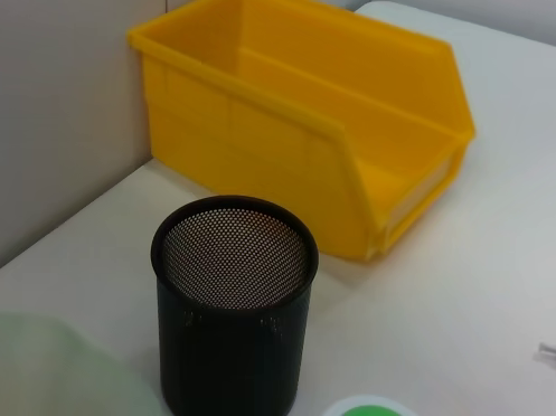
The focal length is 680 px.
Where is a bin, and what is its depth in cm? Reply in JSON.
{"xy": [292, 141], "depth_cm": 43.4}
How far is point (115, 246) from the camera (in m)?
0.483
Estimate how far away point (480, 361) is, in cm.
40.7
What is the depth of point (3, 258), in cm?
47.4
